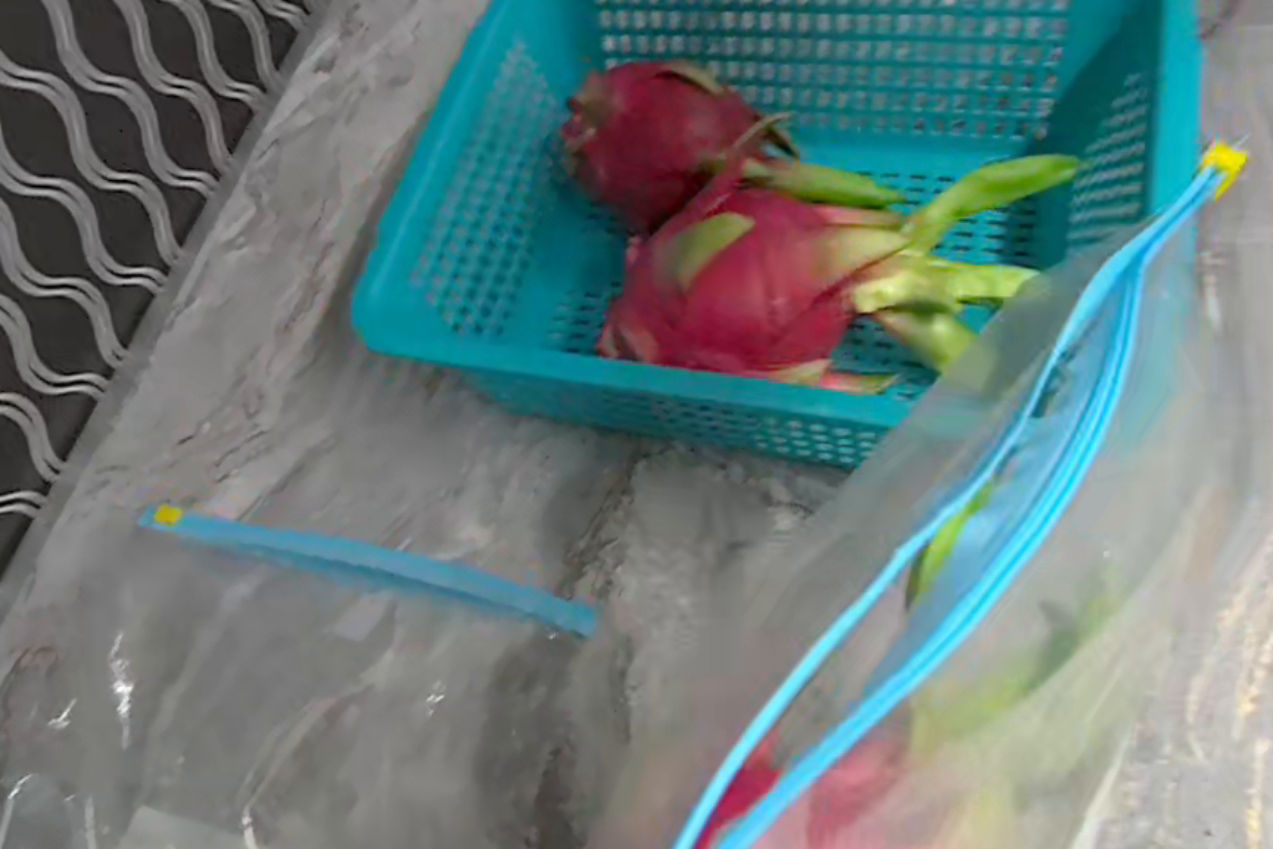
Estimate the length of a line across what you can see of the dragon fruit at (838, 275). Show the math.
Physical size ≈ 17.9 cm
Edge pixels: (623, 288), (1017, 266)
Size in the image = sqrt((1017 - 623)^2 + (288 - 266)^2) = 395 px
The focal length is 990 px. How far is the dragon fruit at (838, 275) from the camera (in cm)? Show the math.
Distance = focal length * physical size / size in the image = 990 * 17.9 / 395 = 44.9 cm
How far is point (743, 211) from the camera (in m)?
0.45
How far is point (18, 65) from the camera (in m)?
0.57
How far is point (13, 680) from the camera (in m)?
0.54
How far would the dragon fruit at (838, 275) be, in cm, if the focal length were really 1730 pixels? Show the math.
Distance = focal length * physical size / size in the image = 1730 * 17.9 / 395 = 78.4 cm
